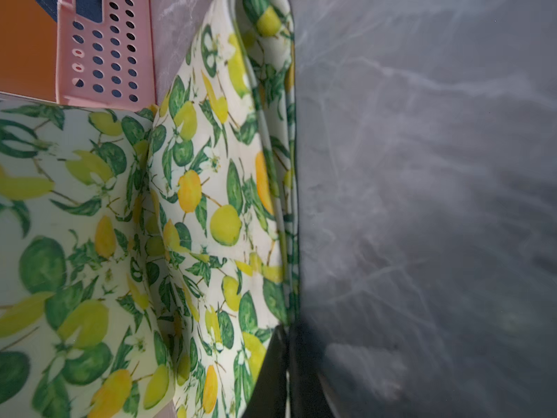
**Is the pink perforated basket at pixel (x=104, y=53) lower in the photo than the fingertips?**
no

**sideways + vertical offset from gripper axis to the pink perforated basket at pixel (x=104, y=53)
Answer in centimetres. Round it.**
left 19 cm; up 11 cm

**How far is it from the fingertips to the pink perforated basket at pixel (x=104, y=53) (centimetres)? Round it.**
31 cm

